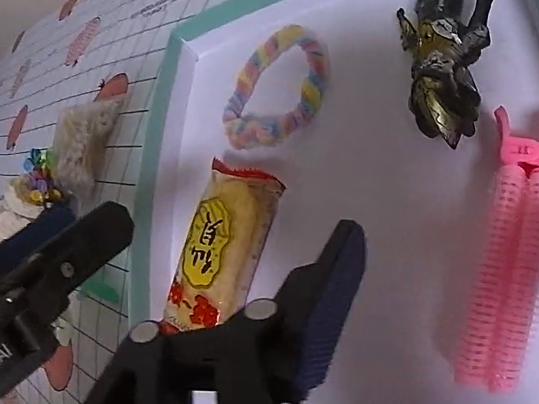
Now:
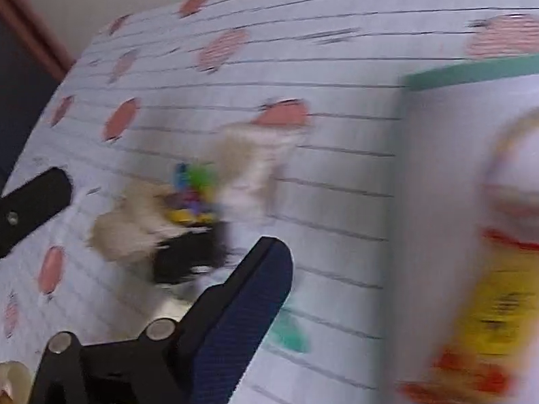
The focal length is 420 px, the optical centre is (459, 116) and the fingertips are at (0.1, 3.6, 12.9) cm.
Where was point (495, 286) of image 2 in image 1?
[201, 216]
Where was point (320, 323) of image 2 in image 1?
[126, 273]
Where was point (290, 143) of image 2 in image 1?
[110, 112]
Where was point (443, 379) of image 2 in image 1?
[175, 312]
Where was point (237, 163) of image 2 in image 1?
[69, 138]
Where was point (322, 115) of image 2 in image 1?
[138, 82]
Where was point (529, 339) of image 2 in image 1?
[229, 267]
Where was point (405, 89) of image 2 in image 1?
[176, 41]
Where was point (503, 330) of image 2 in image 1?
[206, 260]
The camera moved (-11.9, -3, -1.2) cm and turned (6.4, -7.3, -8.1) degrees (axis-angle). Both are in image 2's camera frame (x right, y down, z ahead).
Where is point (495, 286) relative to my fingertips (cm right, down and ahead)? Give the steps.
Match in image 1: (201, 216)
Lens distortion: too large to triangulate
Estimated depth ≈ 18.3 cm
Right of the camera ≈ 1.7 cm
Down from the camera ≈ 7.9 cm
Offset = (right, down, depth) - fingertips = (1.7, 7.9, 18.3) - (0.1, 3.6, 12.9) = (1.6, 4.3, 5.4) cm
Would the fingertips close on that exact spot? no
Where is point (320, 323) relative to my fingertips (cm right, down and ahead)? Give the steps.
Match in image 1: (126, 273)
Lens distortion: too large to triangulate
Estimated depth ≈ 21.6 cm
Right of the camera ≈ -8.2 cm
Down from the camera ≈ 12.3 cm
Offset = (right, down, depth) - fingertips = (-8.2, 12.3, 21.6) - (0.1, 3.6, 12.9) = (-8.3, 8.7, 8.7) cm
Would the fingertips close on that exact spot? no
